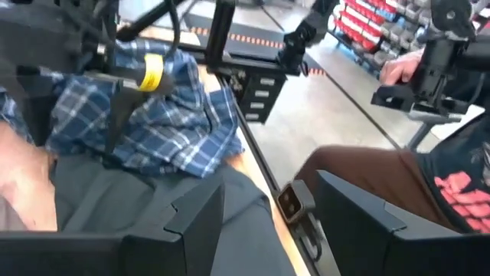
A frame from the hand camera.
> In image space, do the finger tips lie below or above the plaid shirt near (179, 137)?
below
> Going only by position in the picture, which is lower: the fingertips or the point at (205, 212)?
the point at (205, 212)
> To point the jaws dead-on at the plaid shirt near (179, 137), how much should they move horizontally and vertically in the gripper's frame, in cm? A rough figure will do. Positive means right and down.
[-10, 6]
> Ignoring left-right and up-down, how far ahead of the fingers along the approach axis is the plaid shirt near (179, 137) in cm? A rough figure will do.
22
